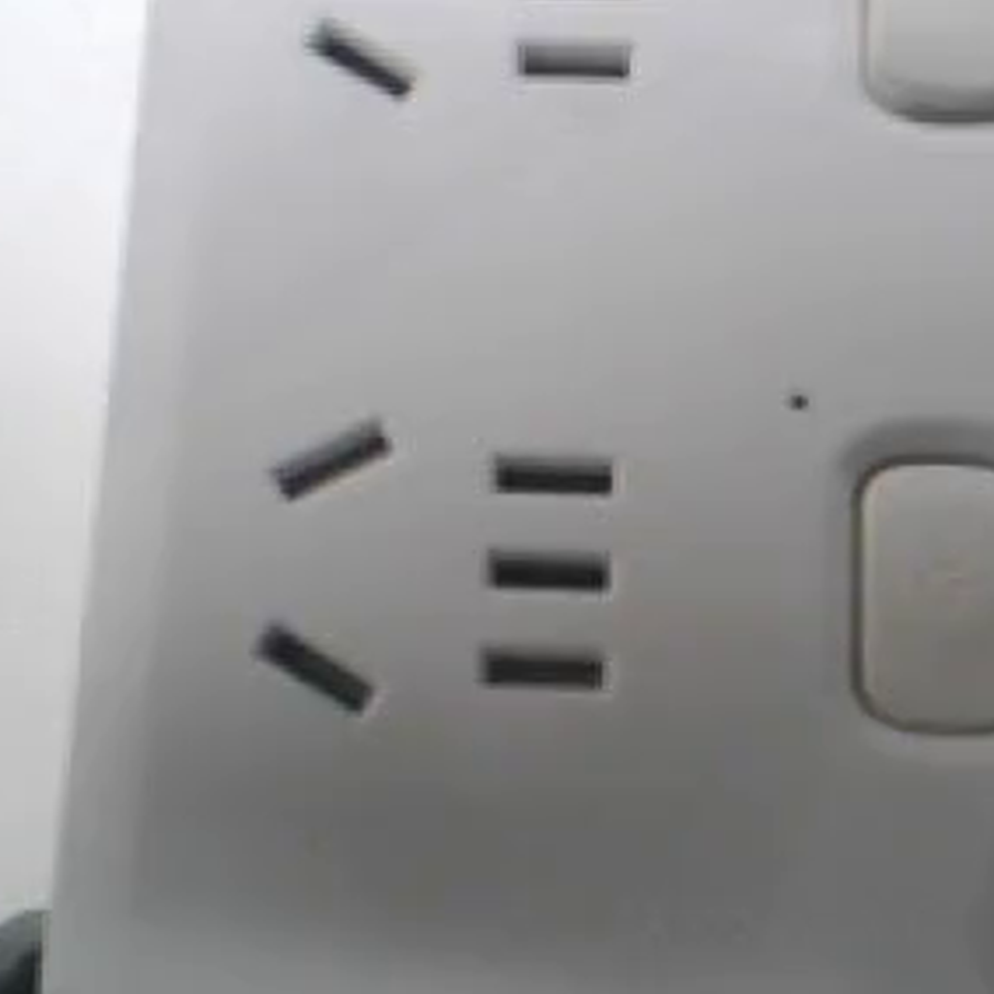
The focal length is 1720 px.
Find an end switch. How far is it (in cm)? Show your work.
Location: (950, 600)
Edge pixels: (946, 463), (946, 733)
Size in pixels = 733 - 463 = 270 px
True size ≈ 1.7 cm
Depth = focal length × true size / size in pixels = 1720 × 1.7 / 270 = 10.8 cm
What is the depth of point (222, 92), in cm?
11.1
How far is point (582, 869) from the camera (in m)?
0.099
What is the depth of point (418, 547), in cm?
10.3
